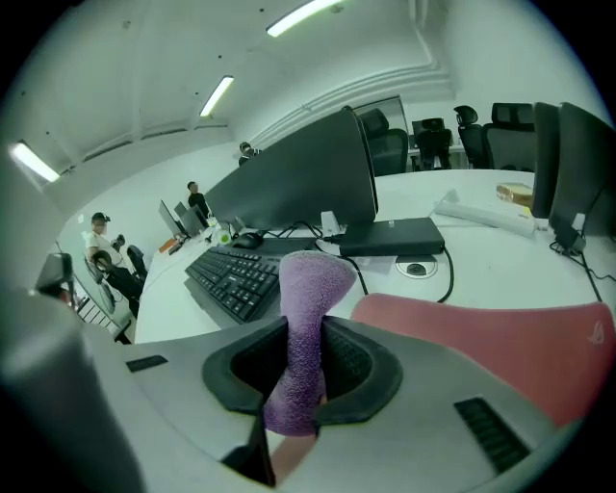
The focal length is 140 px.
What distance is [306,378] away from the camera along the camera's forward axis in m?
0.079

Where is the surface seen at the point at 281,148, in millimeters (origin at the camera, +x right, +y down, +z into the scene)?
(-56, -225, 305)

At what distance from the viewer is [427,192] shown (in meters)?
0.386

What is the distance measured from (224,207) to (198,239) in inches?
27.29

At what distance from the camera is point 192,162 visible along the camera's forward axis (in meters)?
2.919

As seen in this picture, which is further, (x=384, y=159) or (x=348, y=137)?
(x=384, y=159)

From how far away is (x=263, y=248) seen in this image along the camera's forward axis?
1.210 ft

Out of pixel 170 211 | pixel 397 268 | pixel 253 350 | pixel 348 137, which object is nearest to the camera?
pixel 253 350

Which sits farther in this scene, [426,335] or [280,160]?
[280,160]

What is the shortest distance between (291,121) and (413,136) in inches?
97.60

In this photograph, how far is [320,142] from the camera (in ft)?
0.841

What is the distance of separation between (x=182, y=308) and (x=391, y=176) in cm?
103.2

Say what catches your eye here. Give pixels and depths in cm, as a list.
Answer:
- cloth (305, 319): 8.9 cm

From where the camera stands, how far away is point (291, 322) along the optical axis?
0.090 meters

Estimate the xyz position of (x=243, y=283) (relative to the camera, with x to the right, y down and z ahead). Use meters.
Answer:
(-0.103, 0.066, 0.230)

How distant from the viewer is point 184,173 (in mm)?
2787

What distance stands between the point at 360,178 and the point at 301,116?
3380 mm

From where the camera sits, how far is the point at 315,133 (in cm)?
24.9
